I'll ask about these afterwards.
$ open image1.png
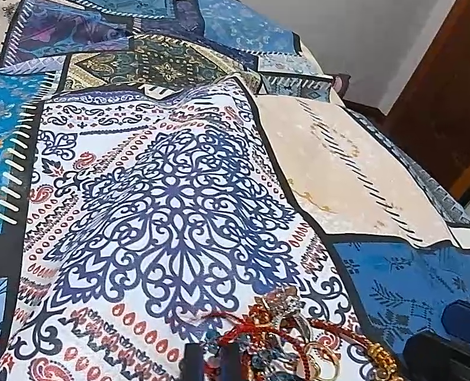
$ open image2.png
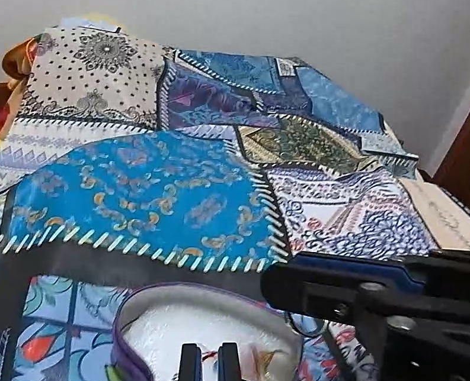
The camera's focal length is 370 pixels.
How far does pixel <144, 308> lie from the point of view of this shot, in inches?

approximately 7.3 in

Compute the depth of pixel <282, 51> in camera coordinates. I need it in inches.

approximately 61.4 in

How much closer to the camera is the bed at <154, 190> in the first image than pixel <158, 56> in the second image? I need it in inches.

18.6 in

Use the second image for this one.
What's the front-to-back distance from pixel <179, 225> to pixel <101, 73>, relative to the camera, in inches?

approximately 9.8 in

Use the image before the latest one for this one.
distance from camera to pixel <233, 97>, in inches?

approximately 10.6 in

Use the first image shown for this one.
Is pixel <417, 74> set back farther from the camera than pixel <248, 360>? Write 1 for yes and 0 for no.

1

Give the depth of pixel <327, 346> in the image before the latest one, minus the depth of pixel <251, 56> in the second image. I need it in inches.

-29.9 in

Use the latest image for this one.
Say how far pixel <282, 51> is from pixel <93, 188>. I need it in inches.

approximately 58.2 in

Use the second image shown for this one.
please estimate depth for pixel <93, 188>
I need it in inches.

approximately 10.4 in

